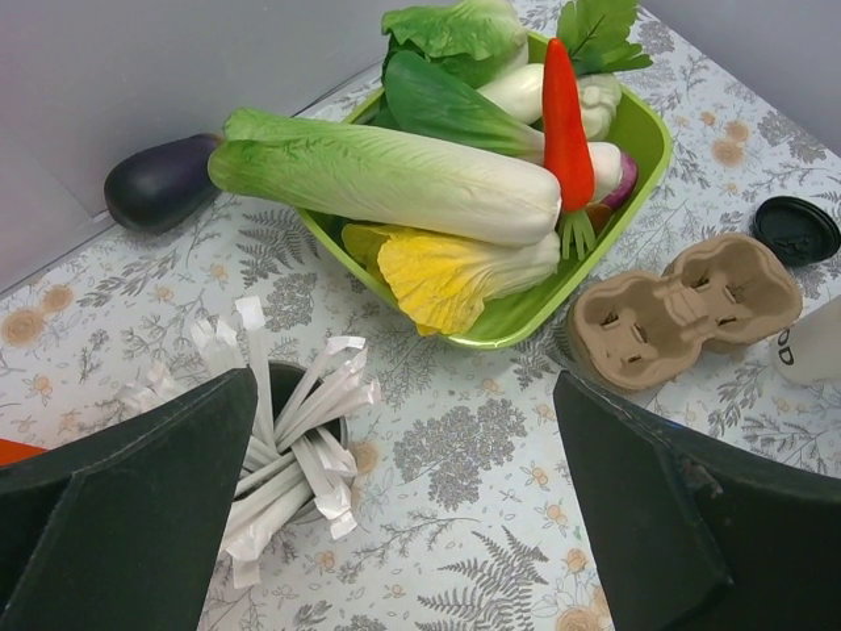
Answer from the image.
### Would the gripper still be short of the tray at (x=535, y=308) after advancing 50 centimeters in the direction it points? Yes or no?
No.

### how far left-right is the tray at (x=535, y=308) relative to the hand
Right: 4.7 inches.

